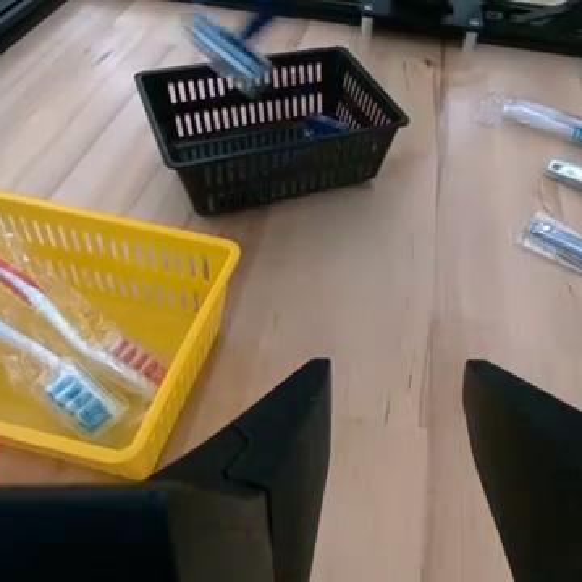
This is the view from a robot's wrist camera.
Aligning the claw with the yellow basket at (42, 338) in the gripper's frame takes 152 mm left and 43 mm down.
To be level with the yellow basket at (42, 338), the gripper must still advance 118 mm.
